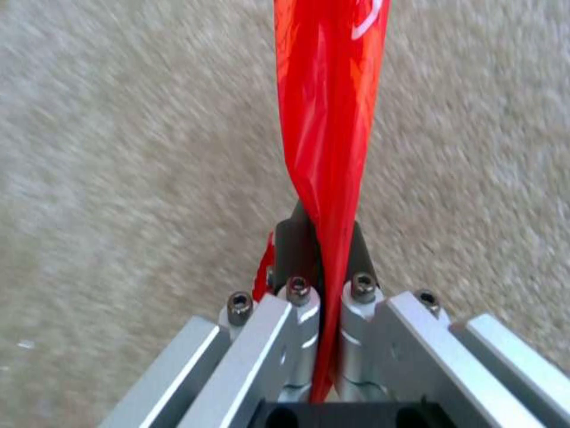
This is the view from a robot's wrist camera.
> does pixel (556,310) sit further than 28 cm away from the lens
no
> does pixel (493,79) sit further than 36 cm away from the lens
no
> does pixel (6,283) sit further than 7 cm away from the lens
yes
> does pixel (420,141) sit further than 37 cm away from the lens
no
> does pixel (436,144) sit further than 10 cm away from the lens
yes
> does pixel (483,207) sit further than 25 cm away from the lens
no
